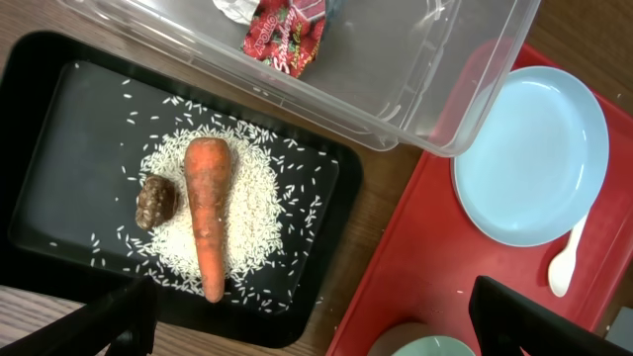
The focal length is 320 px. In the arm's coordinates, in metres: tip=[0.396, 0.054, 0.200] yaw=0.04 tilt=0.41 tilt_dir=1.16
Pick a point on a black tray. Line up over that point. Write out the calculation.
Black tray: pixel (59, 130)
Where the gripper would land: (274, 195)
Gap right in the picture ≈ -0.174 m
Gap up in the picture ≈ 0.058 m
Picture right, in the arm's axes = (cos(yaw), sin(yaw)) = (cos(0.04), sin(0.04)) = (0.999, 0.040)
Picture up, in the arm's axes = (-sin(yaw), cos(yaw)) = (-0.040, 0.999)
Move = gap right × picture right + gap up × picture up = -0.174 × (0.999, 0.040) + 0.058 × (-0.040, 0.999) = (-0.176, 0.051) m
Goal = tip + move = (0.396, 0.054) + (-0.176, 0.051) = (0.220, 0.105) m
Length of the move = √((-0.176)² + 0.051²) = 0.183 m
Lined up before moving (within 0.02 m)? 0.183 ≥ 0.02, so no
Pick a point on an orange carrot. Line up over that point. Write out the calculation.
Orange carrot: pixel (206, 212)
Where the gripper would land: (274, 195)
Gap right in the picture ≈ -0.056 m
Gap up in the picture ≈ -0.008 m
Picture right, in the arm's axes = (cos(yaw), sin(yaw)) = (cos(0.04), sin(0.04)) = (0.999, 0.040)
Picture up, in the arm's axes = (-sin(yaw), cos(yaw)) = (-0.040, 0.999)
Move = gap right × picture right + gap up × picture up = -0.056 × (0.999, 0.040) + (-0.008) × (-0.040, 0.999) = (-0.056, -0.010) m
Goal = tip + move = (0.396, 0.054) + (-0.056, -0.010) = (0.340, 0.044) m
Length of the move = √((-0.056)² + (-0.010)²) = 0.057 m
Lined up before moving (within 0.02 m)? 0.057 ≥ 0.02, so no
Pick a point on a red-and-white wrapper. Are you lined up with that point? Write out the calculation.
Red-and-white wrapper: pixel (288, 35)
Where the gripper would land: (274, 195)
Gap right in the picture ≈ 0.010 m
Gap up in the picture ≈ 0.136 m
Picture right, in the arm's axes = (cos(yaw), sin(yaw)) = (cos(0.04), sin(0.04)) = (0.999, 0.040)
Picture up, in the arm's axes = (-sin(yaw), cos(yaw)) = (-0.040, 0.999)
Move = gap right × picture right + gap up × picture up = 0.010 × (0.999, 0.040) + 0.136 × (-0.040, 0.999) = (0.005, 0.136) m
Goal = tip + move = (0.396, 0.054) + (0.005, 0.136) = (0.401, 0.190) m
Length of the move = √(0.005² + 0.136²) = 0.136 m
Lined up (within 0.02 m)? 0.136 ≥ 0.02, so no
